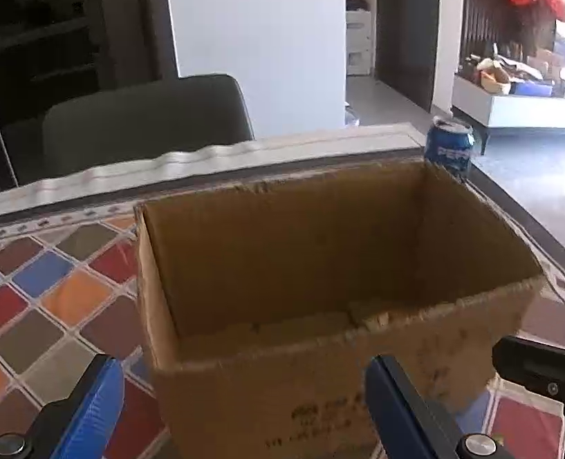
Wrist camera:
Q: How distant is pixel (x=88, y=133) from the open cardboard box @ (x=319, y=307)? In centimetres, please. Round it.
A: 52 centimetres.
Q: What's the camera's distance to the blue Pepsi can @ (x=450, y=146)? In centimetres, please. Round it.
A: 49 centimetres.
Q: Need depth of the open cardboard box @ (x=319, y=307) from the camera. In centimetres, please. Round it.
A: 39 centimetres.
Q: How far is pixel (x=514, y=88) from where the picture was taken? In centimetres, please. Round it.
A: 208 centimetres.
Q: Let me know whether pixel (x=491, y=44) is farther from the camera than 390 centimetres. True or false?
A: False.
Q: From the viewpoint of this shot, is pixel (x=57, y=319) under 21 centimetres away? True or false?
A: False.
